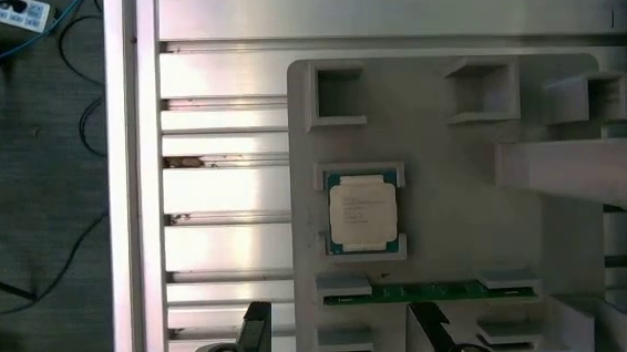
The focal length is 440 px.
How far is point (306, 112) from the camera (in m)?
0.273
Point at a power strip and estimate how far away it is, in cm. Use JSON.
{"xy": [38, 17], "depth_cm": 110.5}
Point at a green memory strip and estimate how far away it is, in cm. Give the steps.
Position in the image: (384, 293)
Edges: (337, 296), (527, 287)
Size in the image = √((527 − 337)² + (296 − 287)²) = 190 px
Actual size ≈ 12.4 cm
Depth = focal length × actual size ÷ size in the image = 440 × 12.4 ÷ 190 = 28.7 cm
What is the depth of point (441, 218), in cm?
30.1
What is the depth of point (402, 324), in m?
0.300
